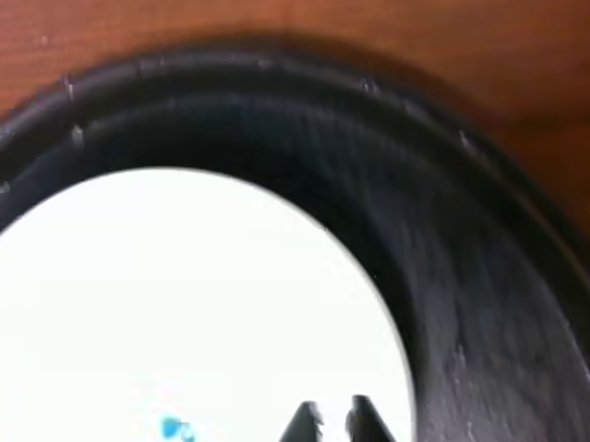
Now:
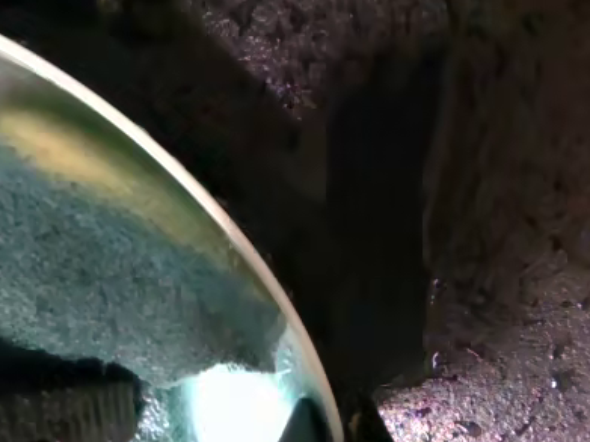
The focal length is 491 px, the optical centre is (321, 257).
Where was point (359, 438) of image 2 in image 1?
on the gripper
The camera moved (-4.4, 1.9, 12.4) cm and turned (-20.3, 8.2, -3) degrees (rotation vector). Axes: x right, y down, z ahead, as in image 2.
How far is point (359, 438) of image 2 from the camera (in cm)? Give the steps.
Same point in image 1: it moves with the camera, so can't triangulate
Depth by eye ≈ 7.5 cm
